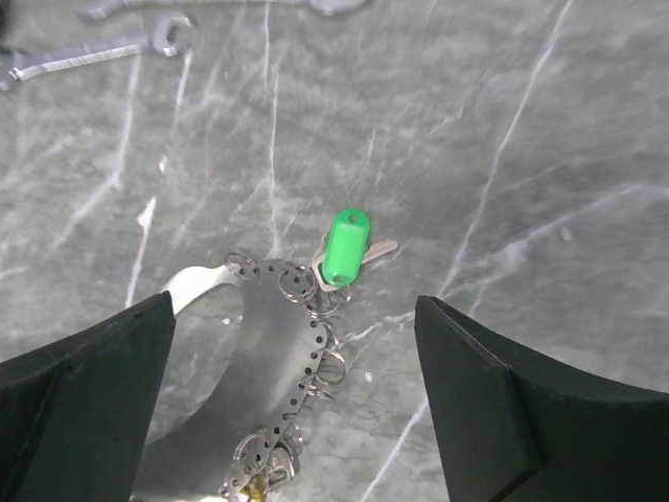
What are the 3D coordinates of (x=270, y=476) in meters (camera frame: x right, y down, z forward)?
(-0.038, 0.132, 0.264)

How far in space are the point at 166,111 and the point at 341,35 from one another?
0.131 meters

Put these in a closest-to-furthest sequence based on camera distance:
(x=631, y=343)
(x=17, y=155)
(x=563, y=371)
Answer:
(x=563, y=371) → (x=631, y=343) → (x=17, y=155)

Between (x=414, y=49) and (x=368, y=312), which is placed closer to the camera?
(x=368, y=312)

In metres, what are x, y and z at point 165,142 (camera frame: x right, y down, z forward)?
(-0.117, -0.075, 0.307)

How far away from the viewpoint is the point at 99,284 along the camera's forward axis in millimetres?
297

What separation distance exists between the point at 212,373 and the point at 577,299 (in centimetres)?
21.7

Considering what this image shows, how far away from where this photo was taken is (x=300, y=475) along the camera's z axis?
262 mm

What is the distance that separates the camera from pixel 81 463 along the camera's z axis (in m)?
0.086

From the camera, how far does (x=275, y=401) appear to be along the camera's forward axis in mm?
269

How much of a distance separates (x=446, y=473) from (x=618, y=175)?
0.727ft

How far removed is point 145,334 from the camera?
0.399 ft

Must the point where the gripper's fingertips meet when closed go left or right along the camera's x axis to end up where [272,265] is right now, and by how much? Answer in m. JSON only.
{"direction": "left", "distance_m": 0.026}

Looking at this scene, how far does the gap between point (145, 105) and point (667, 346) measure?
1.159ft

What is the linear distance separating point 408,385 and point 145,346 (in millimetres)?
176

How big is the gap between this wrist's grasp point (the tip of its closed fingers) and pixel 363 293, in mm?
128

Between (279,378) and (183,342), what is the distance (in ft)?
0.218

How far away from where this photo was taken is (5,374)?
83mm

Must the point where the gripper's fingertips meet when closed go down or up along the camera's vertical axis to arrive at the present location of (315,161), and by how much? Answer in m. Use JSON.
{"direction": "up", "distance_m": 0.075}

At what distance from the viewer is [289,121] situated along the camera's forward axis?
0.297m

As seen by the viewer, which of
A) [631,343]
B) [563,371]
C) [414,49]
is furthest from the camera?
[414,49]

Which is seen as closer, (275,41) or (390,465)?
(390,465)

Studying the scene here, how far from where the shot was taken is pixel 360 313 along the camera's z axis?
27.2cm

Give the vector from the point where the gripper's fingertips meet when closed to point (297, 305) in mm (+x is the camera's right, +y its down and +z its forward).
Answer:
(-10, 16, 128)

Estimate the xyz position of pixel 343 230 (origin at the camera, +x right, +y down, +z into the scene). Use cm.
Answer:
(0.5, -1.2, 27.5)

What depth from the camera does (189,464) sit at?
27.0 cm

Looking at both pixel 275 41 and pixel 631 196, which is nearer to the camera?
pixel 631 196
